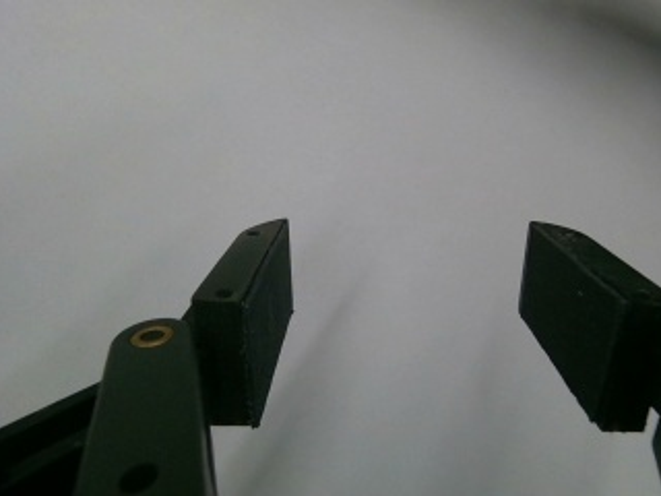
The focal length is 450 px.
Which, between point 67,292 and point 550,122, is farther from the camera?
point 550,122

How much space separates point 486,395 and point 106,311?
13.5cm

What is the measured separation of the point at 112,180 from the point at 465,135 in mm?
160

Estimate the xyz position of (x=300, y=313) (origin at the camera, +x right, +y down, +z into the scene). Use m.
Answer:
(-0.010, 0.024, 0.164)

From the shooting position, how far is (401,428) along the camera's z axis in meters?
0.150

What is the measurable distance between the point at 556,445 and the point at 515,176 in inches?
4.79

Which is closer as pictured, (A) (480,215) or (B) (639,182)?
(A) (480,215)

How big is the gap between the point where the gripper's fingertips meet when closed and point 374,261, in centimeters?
6.8

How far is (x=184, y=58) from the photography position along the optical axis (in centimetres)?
21.1

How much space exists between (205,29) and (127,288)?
13.6cm

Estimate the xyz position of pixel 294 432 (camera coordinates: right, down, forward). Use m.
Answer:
(-0.011, 0.059, 0.145)

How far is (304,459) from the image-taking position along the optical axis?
14.2 cm

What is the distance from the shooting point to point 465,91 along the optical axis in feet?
0.774

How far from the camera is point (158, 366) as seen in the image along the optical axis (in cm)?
6.5

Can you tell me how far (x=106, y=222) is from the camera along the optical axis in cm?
16.7

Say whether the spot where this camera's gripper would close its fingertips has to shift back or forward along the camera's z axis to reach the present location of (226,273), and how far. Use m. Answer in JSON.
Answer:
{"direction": "back", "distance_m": 0.028}

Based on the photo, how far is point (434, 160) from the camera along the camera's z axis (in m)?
0.210

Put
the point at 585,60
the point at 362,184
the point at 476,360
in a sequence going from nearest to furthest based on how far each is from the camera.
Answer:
1. the point at 476,360
2. the point at 362,184
3. the point at 585,60

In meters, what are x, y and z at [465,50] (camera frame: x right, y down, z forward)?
(0.078, -0.114, 0.252)

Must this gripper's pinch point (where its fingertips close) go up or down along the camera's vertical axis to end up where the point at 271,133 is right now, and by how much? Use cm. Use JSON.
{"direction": "up", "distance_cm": 5.2}

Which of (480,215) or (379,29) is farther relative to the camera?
(379,29)

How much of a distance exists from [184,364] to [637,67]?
337mm

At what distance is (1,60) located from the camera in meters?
0.192

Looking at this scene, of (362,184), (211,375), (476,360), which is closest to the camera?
(211,375)

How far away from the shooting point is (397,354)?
16.2 centimetres

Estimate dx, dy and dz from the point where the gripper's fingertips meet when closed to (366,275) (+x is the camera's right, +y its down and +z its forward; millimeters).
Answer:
(-4, 9, 65)

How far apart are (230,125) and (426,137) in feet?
0.300
